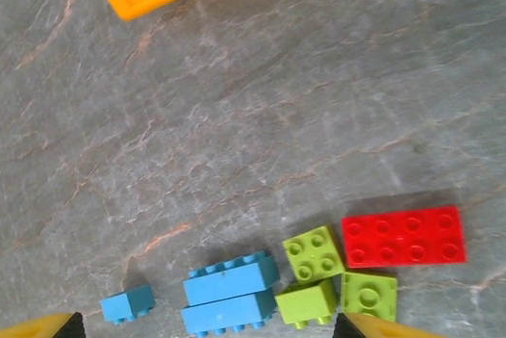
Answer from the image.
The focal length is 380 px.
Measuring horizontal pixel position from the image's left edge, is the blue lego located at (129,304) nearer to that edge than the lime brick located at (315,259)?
yes
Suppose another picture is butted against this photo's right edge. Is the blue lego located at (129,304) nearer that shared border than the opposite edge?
no
